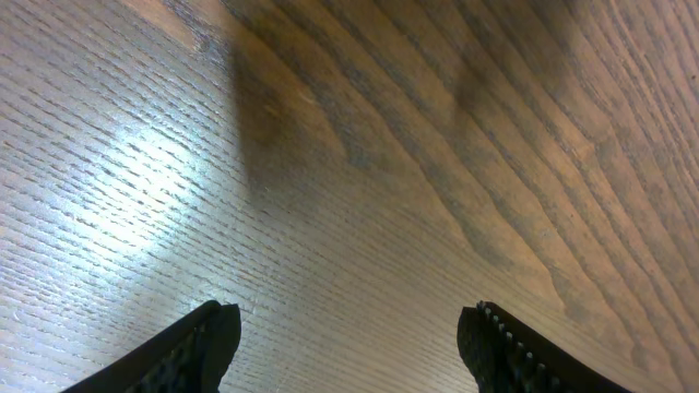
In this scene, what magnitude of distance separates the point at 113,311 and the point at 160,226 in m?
0.04

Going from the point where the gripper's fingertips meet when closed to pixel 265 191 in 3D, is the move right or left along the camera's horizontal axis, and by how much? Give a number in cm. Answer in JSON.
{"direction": "left", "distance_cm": 3.1}

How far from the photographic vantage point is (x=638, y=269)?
0.654 ft

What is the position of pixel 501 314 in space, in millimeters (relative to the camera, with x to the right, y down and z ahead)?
(36, 28, 84)

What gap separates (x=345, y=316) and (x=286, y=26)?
124 millimetres

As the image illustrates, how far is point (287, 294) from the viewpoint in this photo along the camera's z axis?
154mm

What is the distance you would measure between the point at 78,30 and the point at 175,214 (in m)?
0.06

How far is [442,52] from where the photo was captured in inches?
4.97

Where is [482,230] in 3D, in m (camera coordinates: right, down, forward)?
(0.060, 0.016, 0.163)

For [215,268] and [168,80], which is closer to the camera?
[168,80]

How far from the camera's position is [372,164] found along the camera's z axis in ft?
0.45

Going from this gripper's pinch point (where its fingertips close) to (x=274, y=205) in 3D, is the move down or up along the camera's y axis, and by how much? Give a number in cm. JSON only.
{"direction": "up", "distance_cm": 3.0}

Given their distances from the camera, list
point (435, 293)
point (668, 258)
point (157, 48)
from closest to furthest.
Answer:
point (157, 48) < point (435, 293) < point (668, 258)

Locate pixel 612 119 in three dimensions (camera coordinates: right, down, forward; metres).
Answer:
(0.114, -0.034, 0.154)

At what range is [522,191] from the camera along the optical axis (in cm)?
15.9

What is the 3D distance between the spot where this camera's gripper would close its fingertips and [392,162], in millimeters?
67

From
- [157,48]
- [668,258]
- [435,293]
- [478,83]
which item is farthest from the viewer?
[668,258]

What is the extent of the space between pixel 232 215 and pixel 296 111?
4.6 centimetres

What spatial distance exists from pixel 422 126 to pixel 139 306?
0.13 metres

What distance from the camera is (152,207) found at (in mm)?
126

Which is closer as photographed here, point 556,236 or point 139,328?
point 139,328

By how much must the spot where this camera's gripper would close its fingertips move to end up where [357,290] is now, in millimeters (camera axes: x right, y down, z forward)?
(3, 9, 67)

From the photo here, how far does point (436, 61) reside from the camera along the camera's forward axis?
12.7 centimetres

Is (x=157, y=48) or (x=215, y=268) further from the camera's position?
(x=215, y=268)

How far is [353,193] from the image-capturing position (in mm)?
141

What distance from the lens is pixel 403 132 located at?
136mm

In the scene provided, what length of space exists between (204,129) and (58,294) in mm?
86
